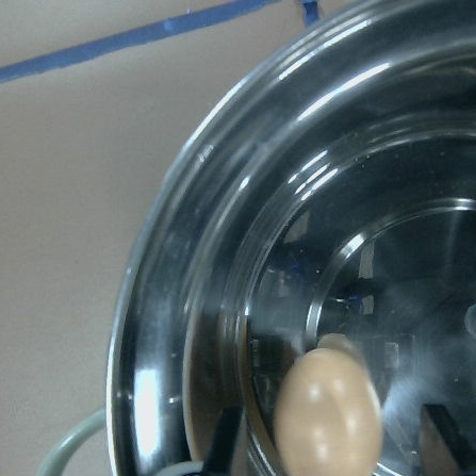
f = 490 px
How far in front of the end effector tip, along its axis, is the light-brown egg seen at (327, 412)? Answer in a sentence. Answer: The light-brown egg seen at (327, 412) lies ahead of the gripper tips, along the gripper axis, by 3 centimeters.
